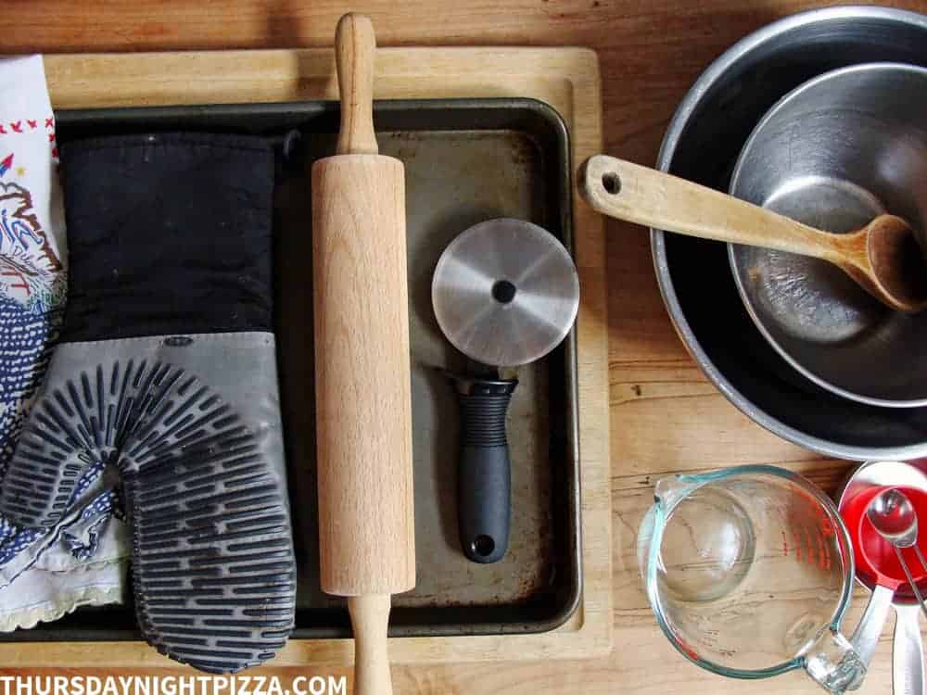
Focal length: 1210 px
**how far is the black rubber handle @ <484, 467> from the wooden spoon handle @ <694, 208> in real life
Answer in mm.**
approx. 209 millimetres

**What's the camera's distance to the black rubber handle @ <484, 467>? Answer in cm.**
approx. 76.5 centimetres

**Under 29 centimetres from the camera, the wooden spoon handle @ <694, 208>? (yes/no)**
no

